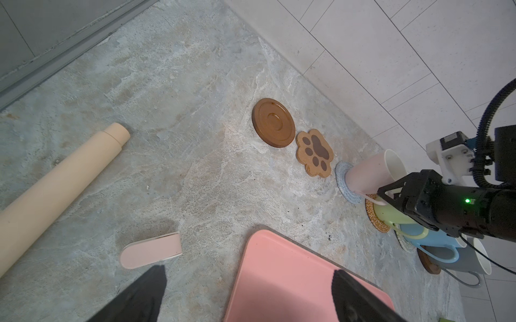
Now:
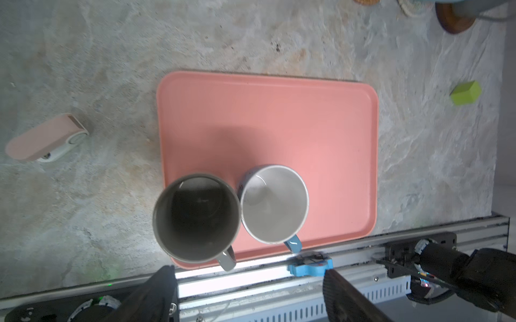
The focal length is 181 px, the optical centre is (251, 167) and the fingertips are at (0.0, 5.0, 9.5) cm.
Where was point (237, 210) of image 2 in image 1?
out of view
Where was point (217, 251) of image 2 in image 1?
out of view
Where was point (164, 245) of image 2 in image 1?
out of view
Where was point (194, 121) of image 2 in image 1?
[263, 275]
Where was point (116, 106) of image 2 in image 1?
[210, 236]
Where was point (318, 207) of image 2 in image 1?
out of view
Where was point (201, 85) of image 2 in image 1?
[277, 245]
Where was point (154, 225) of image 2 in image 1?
out of view
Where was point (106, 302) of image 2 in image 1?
out of view
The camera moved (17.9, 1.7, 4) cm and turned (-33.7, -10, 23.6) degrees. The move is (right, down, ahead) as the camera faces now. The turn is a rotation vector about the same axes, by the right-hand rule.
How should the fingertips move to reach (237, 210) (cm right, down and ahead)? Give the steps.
Match in image 1: out of view, so can't triangulate
Depth ≈ 18.0 cm
Right of the camera ≈ -1.4 cm
Down from the camera ≈ 4.0 cm
Offset = (right, down, depth) - fingertips = (-1.4, 4.0, 18.0) - (0.0, 5.0, 9.5) = (-1.4, -1.0, 8.5) cm
Would closing now pinch that exact spot? no
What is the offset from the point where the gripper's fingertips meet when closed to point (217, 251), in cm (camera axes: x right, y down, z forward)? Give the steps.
Match in image 1: out of view, so can't triangulate
Depth ≈ 17.7 cm
Right of the camera ≈ -3.3 cm
Down from the camera ≈ 7.7 cm
Offset = (right, down, depth) - fingertips = (-3.3, 7.7, 17.7) - (0.0, 5.0, 9.5) = (-3.3, 2.7, 8.2) cm
Would closing now pinch that exact spot? no
